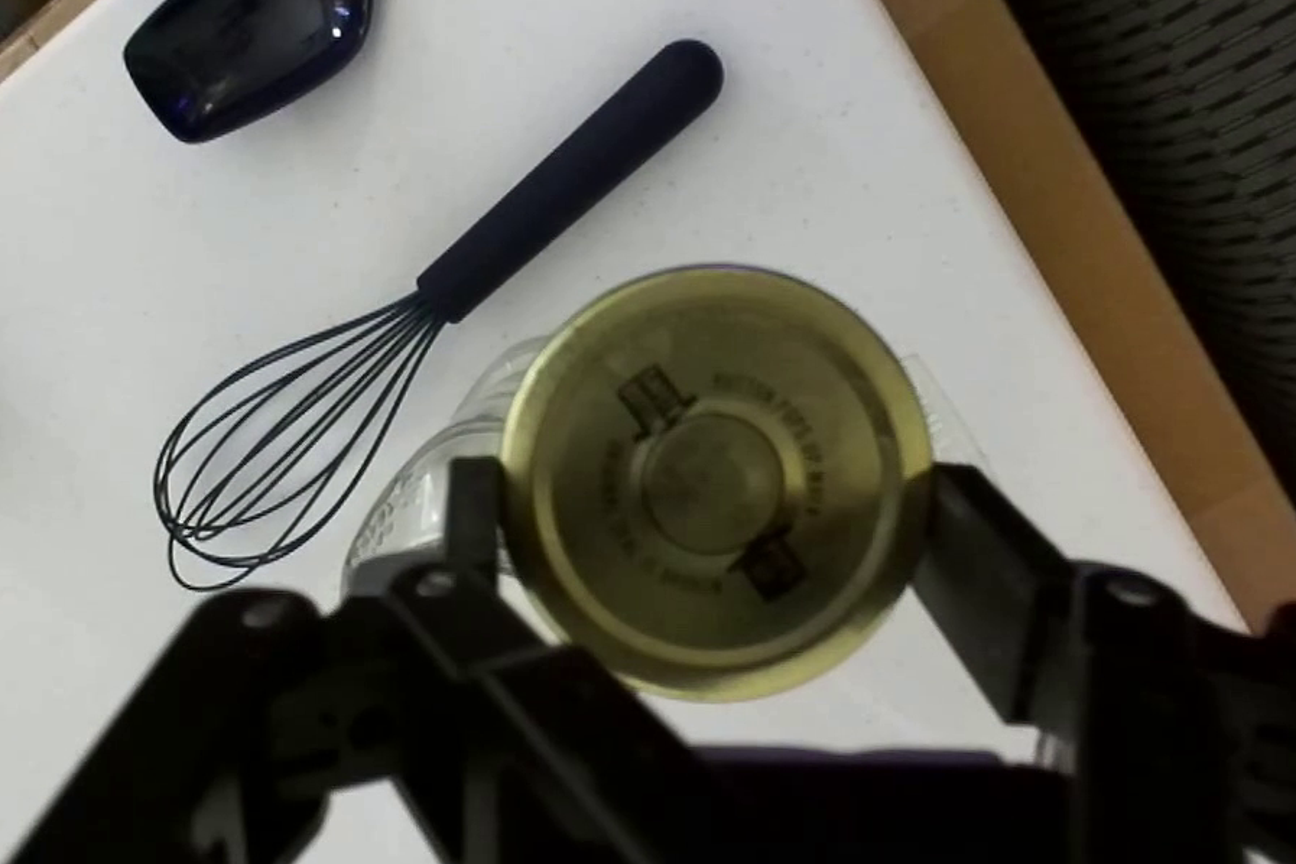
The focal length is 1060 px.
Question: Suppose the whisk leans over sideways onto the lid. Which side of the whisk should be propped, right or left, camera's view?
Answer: Right

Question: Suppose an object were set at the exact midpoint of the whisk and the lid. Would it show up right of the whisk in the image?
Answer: Yes

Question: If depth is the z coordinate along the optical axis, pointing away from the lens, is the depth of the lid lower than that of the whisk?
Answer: Yes

